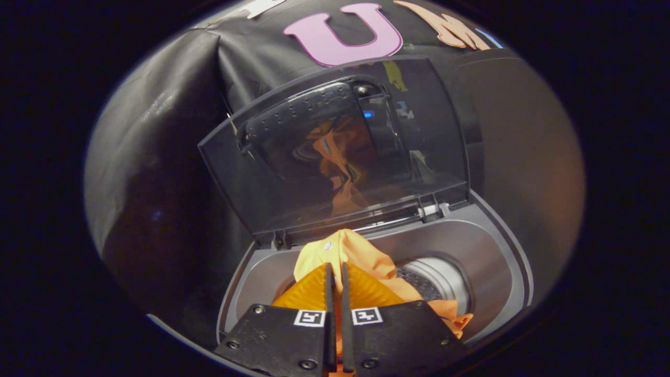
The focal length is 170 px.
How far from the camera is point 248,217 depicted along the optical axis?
0.787 ft

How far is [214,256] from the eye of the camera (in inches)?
10.58

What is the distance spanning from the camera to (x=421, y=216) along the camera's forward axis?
0.20m

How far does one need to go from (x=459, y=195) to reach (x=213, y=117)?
51.9 centimetres

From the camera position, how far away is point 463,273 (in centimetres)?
16.3

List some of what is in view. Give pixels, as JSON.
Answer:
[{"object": "steel drum", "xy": [445, 277]}, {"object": "grey washing machine", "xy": [492, 251]}, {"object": "brown panel", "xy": [528, 146]}, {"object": "orange garment", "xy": [366, 256]}]

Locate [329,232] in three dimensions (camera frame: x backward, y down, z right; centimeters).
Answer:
(-23.6, 6.1, -1.5)

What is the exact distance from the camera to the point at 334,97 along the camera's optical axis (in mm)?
143

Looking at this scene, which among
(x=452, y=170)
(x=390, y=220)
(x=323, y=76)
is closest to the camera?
(x=323, y=76)

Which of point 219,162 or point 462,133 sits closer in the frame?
point 462,133

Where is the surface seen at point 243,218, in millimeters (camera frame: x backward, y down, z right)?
(-241, 42, -155)

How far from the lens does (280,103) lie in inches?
5.85

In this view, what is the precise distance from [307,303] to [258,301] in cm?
20.2

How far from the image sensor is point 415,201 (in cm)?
20.1

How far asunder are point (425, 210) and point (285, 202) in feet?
0.59

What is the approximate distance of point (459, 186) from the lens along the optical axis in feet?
0.58

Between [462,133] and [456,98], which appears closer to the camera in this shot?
[462,133]

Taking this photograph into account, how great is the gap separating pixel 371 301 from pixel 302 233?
0.18 metres
